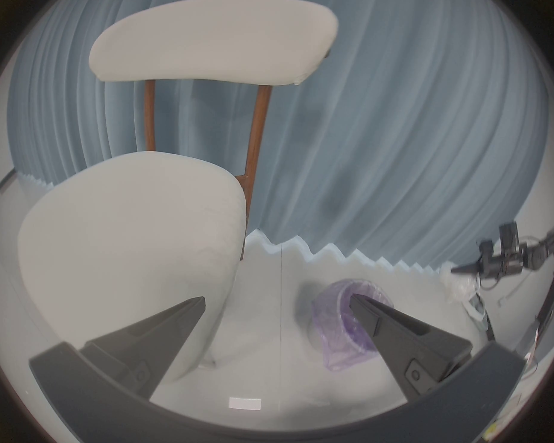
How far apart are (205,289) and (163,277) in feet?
0.163

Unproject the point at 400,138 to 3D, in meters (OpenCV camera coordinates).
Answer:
(0.458, -0.309, 0.440)

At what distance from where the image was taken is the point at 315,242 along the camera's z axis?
0.766 metres

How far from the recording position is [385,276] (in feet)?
2.708

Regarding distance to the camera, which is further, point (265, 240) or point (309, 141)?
point (265, 240)

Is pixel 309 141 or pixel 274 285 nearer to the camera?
pixel 309 141

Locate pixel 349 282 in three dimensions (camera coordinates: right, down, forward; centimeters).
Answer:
(22.0, 18.3, 42.6)

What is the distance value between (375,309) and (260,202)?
0.628m

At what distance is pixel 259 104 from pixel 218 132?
0.831 ft

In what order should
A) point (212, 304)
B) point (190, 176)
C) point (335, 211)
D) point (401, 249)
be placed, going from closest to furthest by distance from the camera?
point (212, 304) < point (190, 176) < point (335, 211) < point (401, 249)

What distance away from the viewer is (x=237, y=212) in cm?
24.2

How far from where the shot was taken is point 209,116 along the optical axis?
1.310 feet

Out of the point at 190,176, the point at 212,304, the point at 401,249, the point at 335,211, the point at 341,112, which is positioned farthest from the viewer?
the point at 401,249

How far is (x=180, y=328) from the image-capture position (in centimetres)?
6.2

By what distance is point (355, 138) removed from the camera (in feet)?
1.572

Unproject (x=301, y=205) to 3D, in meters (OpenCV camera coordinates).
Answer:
(0.102, -0.065, 0.634)

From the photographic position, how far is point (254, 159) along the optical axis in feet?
1.235

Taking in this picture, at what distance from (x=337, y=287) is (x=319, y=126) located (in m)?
0.476

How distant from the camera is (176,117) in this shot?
15.84 inches

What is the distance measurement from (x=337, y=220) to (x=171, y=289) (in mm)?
623

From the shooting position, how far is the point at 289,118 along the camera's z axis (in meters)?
0.440

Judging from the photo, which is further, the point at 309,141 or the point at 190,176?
the point at 309,141

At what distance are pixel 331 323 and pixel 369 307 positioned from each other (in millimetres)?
371
